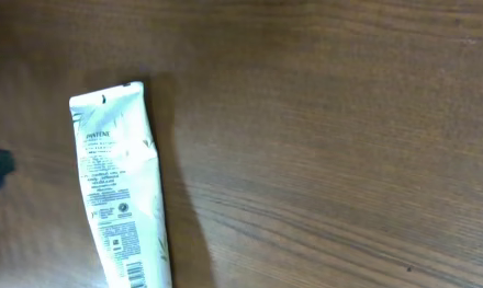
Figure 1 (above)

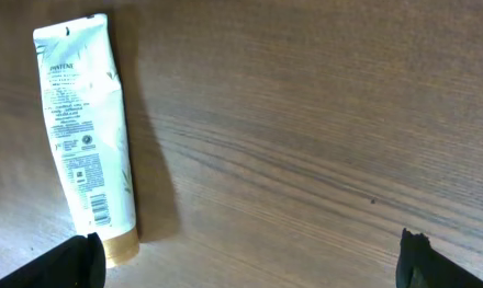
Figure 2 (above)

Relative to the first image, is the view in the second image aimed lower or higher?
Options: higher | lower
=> lower
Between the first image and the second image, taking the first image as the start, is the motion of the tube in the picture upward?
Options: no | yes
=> yes
